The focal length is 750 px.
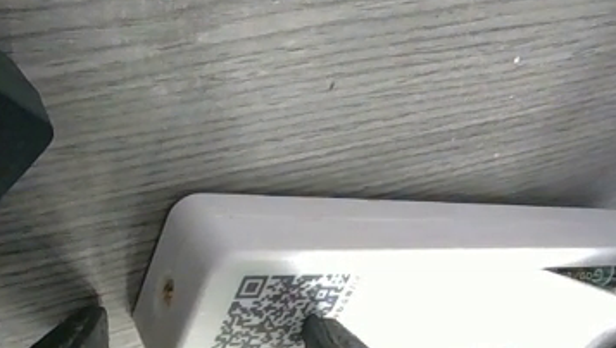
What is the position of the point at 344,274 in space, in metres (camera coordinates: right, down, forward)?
(0.007, 0.020, 0.144)

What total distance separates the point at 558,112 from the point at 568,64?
13 millimetres

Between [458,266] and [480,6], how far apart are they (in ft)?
0.176

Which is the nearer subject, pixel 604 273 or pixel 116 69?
pixel 116 69

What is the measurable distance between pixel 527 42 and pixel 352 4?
0.050m

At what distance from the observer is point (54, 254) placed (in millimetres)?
130

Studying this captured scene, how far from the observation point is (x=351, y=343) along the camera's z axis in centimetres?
12.1

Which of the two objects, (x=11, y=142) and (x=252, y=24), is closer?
(x=11, y=142)

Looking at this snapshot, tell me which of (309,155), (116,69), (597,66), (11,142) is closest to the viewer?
(11,142)

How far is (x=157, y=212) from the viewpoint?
0.453 ft

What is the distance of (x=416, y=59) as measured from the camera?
153mm

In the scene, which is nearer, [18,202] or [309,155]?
[18,202]

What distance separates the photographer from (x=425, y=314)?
0.168 metres

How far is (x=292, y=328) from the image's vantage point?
0.145m

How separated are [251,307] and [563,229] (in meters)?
0.095

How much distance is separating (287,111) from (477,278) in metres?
0.061

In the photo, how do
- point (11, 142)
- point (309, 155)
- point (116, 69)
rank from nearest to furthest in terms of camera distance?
point (11, 142) → point (116, 69) → point (309, 155)

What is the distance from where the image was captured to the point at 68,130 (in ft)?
0.387

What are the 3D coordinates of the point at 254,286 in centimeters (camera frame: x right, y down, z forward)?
(-1.0, 2.0, 13.1)

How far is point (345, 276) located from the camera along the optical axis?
14.4cm

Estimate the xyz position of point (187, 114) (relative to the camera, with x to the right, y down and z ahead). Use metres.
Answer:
(-0.021, -0.010, 0.129)

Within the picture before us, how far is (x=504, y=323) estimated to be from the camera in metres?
0.188

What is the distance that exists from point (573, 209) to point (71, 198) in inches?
5.48
